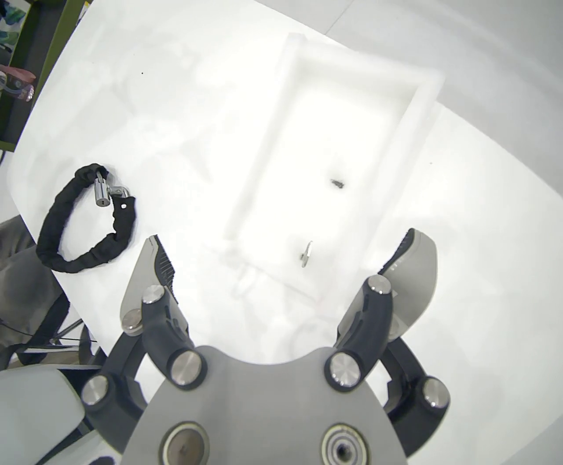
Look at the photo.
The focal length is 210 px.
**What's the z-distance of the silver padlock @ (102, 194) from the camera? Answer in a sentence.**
Measured from the camera, the silver padlock @ (102, 194) is 30.5 centimetres away.

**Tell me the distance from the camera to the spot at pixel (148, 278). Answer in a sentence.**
The spot at pixel (148, 278) is at a depth of 9.4 centimetres.

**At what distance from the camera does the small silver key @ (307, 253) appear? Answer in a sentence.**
The distance between the lens and the small silver key @ (307, 253) is 24.0 centimetres.

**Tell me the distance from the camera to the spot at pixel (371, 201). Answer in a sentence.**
The spot at pixel (371, 201) is at a depth of 21.7 centimetres.

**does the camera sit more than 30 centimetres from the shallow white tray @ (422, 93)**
no

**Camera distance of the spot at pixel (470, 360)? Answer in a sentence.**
Measured from the camera, the spot at pixel (470, 360) is 20.3 centimetres away.

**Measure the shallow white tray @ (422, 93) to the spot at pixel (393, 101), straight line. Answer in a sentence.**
The estimated distance from the spot at pixel (393, 101) to the shallow white tray @ (422, 93) is 2.8 centimetres.

